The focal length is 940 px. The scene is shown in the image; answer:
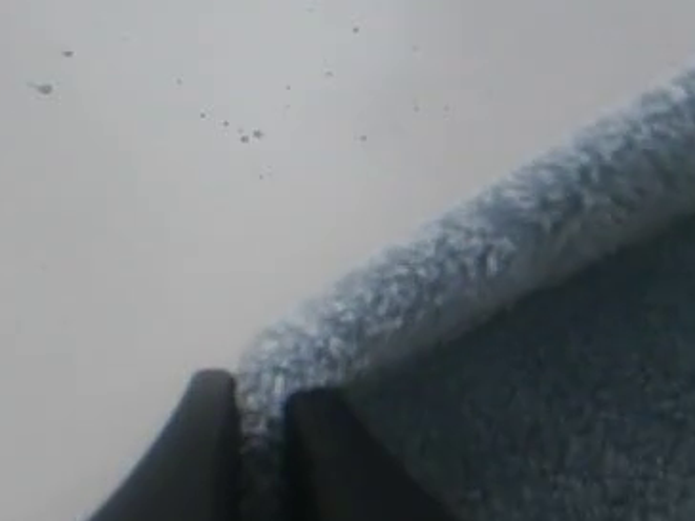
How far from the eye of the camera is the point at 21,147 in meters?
0.54

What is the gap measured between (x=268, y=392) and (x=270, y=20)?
1.570 feet

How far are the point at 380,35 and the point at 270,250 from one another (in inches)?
5.96

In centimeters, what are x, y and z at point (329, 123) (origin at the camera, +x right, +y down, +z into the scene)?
(-1.1, -8.6, 58.6)

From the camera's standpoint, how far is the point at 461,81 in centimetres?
59.9

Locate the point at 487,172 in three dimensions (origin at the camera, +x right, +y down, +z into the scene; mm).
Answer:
(90, -57, 619)

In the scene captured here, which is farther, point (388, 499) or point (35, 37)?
point (35, 37)

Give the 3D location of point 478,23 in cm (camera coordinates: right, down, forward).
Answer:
(8.1, -14.7, 59.1)

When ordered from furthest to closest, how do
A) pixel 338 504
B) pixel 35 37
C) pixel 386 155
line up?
pixel 386 155 > pixel 35 37 > pixel 338 504

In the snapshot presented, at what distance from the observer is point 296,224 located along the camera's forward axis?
1.967 feet

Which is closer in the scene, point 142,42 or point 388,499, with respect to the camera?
point 388,499

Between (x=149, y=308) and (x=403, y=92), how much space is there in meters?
0.21

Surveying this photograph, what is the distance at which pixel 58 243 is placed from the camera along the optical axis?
1.855 feet

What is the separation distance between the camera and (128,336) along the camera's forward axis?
59.3 cm

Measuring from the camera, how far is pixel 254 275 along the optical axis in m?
0.60

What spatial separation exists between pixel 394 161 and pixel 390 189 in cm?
1.9

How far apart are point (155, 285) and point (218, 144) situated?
99 mm

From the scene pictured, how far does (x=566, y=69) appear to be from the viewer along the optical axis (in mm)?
614

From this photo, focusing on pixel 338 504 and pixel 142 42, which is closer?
pixel 338 504

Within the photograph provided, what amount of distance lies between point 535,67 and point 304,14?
6.04 inches

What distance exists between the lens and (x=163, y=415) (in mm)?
612

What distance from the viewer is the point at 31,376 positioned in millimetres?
585

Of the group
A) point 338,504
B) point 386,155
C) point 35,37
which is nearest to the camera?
point 338,504
